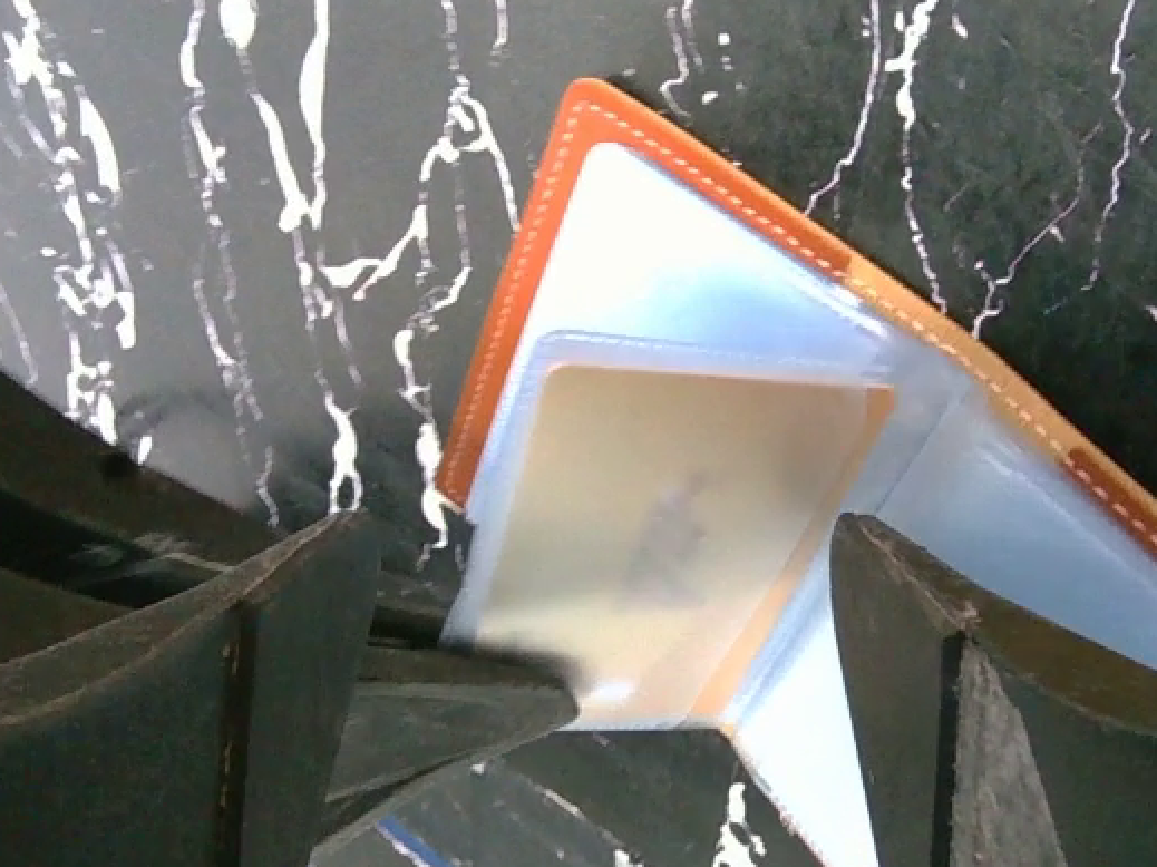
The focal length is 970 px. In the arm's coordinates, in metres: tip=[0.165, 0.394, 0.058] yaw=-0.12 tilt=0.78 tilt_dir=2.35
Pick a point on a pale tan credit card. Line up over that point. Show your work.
Pale tan credit card: pixel (687, 466)
Spot straight below the gripper: (595, 534)
Gap right in the picture ~ 0.011 m
Gap up in the picture ~ 0.011 m
Picture right, in the arm's axes = (cos(yaw), sin(yaw)) = (cos(-0.12), sin(-0.12)) = (0.993, -0.120)
Picture up, in the arm's axes = (-sin(yaw), cos(yaw)) = (0.120, 0.993)
Move = gap right * picture right + gap up * picture up = 0.011 * (0.993, -0.120) + 0.011 * (0.120, 0.993) = (0.012, 0.010) m
Goal = tip + move = (0.165, 0.394) + (0.012, 0.010) = (0.177, 0.404) m
Length of the move = sqrt(0.012**2 + 0.010**2) = 0.016 m
Lined up before moving (within 0.02 m)? 0.016 < 0.02, so yes
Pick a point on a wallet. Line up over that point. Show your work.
Wallet: pixel (725, 393)
Spot straight below the gripper: (595, 534)
Gap right in the picture ~ 0.015 m
Gap up in the picture ~ 0.024 m
Picture right, in the arm's axes = (cos(yaw), sin(yaw)) = (cos(-0.12), sin(-0.12)) = (0.993, -0.120)
Picture up, in the arm's axes = (-sin(yaw), cos(yaw)) = (0.120, 0.993)
Move = gap right * picture right + gap up * picture up = 0.015 * (0.993, -0.120) + 0.024 * (0.120, 0.993) = (0.018, 0.022) m
Goal = tip + move = (0.165, 0.394) + (0.018, 0.022) = (0.183, 0.416) m
Length of the move = sqrt(0.018**2 + 0.022**2) = 0.028 m
Lined up before moving (within 0.02 m)? 0.028 >= 0.02, so no
